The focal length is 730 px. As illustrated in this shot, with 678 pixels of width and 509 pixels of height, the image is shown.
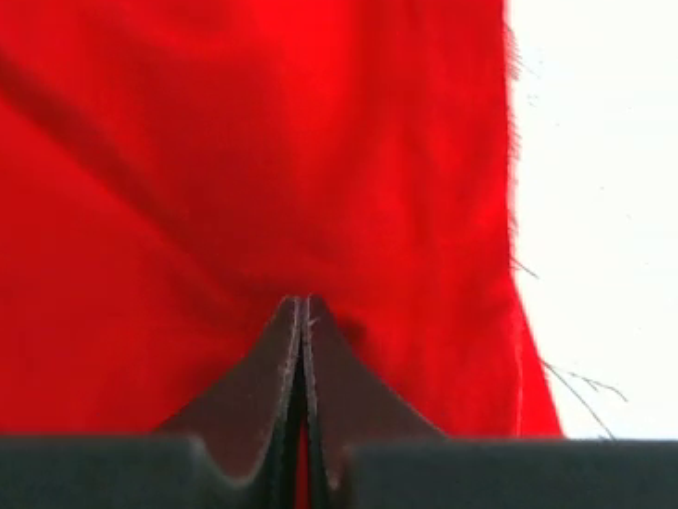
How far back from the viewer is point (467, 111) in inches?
6.15

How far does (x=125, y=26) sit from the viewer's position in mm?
140

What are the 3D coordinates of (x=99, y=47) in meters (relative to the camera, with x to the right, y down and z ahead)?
(-0.047, -0.041, 0.139)

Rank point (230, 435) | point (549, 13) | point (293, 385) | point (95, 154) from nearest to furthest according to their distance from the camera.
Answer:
1. point (230, 435)
2. point (293, 385)
3. point (95, 154)
4. point (549, 13)

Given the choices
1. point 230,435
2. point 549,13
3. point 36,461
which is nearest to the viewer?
point 36,461

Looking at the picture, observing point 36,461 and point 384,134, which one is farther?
point 384,134

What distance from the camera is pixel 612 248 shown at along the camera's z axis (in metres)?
0.18

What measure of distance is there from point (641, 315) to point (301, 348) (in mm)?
106

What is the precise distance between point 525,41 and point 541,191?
3.5 centimetres

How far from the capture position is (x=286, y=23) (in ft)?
0.48

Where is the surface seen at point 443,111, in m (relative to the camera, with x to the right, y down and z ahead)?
(0.022, -0.030, 0.154)

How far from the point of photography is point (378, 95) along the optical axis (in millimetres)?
150

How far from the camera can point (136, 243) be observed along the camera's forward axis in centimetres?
14.6

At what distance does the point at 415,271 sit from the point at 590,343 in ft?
0.18

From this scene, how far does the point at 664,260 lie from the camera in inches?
7.13

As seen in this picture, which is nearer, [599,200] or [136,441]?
[136,441]

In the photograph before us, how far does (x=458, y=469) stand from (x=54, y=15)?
0.13 meters

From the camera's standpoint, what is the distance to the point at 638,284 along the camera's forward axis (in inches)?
7.11

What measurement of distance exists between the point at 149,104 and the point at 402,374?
3.06 inches

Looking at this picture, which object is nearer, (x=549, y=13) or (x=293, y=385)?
(x=293, y=385)

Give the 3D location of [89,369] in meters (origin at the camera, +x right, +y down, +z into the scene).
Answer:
(-0.050, 0.023, 0.146)

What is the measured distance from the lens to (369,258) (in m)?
0.15

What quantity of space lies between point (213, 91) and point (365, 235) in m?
0.04
